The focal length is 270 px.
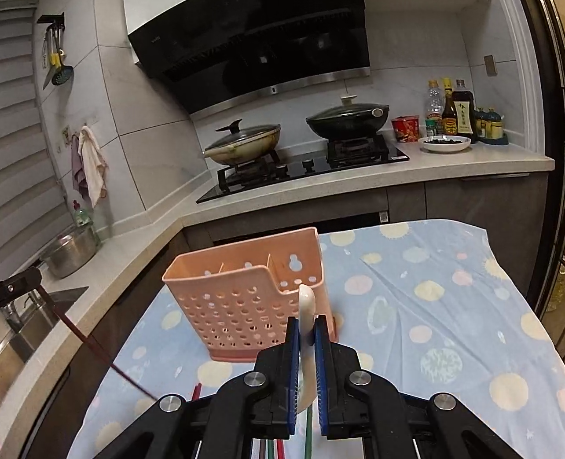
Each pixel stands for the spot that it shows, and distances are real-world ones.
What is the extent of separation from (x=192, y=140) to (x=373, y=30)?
1048 millimetres

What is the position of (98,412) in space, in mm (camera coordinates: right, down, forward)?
(-306, 274, 286)

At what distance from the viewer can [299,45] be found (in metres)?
0.965

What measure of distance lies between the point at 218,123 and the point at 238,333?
1241 millimetres

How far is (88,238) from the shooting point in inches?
32.98

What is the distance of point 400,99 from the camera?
3.655 ft

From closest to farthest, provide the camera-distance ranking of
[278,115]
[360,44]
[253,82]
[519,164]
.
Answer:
[519,164]
[360,44]
[253,82]
[278,115]

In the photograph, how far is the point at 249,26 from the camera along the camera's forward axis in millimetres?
797

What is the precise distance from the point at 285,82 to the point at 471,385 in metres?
1.264

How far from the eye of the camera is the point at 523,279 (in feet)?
2.577

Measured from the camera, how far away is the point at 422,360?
259 mm

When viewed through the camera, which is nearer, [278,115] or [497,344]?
[497,344]

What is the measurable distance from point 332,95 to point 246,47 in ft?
1.510

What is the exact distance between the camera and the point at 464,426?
4.1 cm

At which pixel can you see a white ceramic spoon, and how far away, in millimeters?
(306, 310), 108 millimeters

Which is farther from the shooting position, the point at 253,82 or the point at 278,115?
the point at 278,115

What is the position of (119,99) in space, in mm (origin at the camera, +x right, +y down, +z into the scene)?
(-618, -502, 811)

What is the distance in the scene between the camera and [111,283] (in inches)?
22.30
